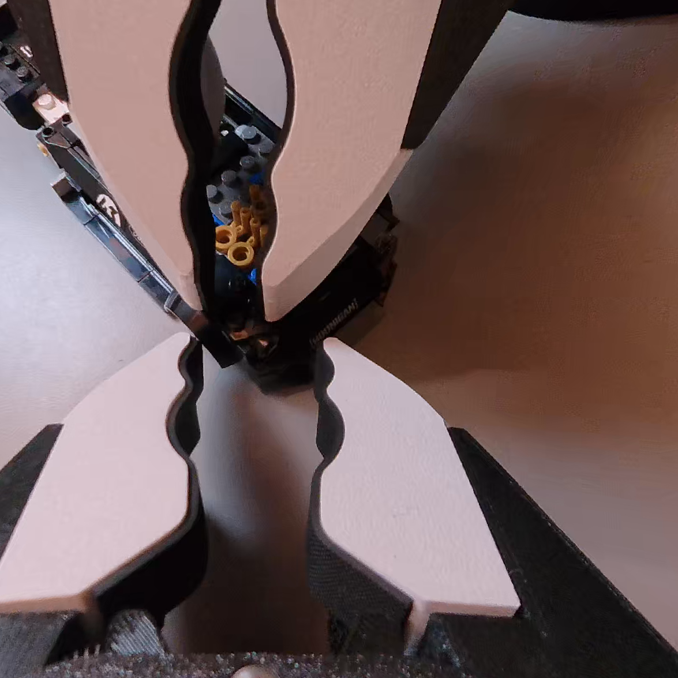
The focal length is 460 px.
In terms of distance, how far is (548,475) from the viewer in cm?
15.1

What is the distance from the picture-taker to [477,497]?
81 millimetres

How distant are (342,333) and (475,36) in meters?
0.094

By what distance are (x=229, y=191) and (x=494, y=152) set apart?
0.105 metres

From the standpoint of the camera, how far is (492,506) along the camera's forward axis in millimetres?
80

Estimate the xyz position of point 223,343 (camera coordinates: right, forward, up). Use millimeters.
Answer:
(-36, 137, -2)

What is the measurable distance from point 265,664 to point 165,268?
94 mm

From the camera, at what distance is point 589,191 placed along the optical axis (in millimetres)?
192

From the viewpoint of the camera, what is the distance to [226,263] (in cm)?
13.8

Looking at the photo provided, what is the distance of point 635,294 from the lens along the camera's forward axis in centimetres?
17.8

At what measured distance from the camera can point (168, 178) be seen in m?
0.096

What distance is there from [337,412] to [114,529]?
0.049 metres

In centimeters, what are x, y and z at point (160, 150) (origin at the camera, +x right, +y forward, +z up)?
(-3.7, 9.3, 3.8)

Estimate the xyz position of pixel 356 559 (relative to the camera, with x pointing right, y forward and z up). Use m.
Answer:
(0.002, 0.066, -0.032)

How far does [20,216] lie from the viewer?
166 millimetres

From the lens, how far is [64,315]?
0.154 meters
